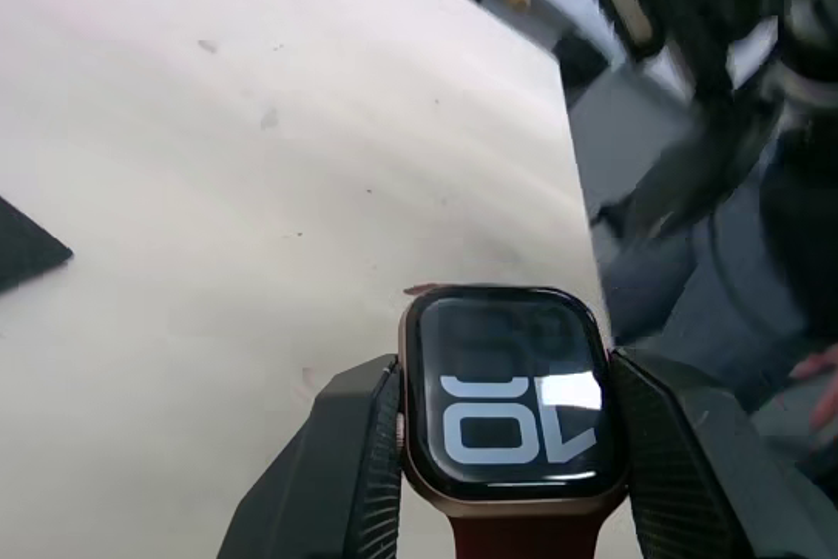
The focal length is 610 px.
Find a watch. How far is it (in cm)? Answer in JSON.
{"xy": [513, 439], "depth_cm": 8.9}
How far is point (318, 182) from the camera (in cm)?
26.4
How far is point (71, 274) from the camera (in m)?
0.178
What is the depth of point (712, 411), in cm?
7.4
